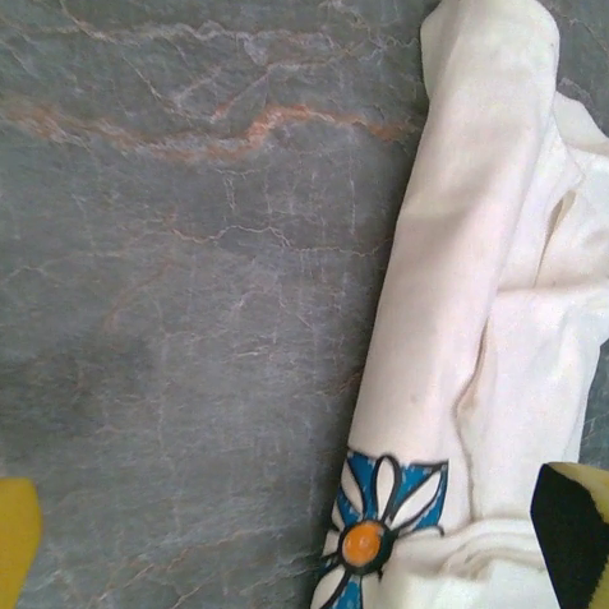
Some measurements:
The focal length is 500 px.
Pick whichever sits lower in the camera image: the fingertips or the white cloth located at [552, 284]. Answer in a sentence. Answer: In the camera image, the fingertips appear lower than the white cloth located at [552, 284].
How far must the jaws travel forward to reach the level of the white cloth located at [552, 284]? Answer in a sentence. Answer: The forward distance from the fingertips along the gripper's axis to the white cloth is 6.7 inches.
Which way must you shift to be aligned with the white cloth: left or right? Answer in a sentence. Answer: The lateral correction needed for the white cloth is to the right.
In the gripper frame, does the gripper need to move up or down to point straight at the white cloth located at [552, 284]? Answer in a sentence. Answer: In the gripper's frame, pointing straight at the white cloth located at [552, 284] requires the gripper to move down.
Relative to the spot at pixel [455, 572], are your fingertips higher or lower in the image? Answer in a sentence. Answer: In the image, the fingertips appear higher than the spot at pixel [455, 572].
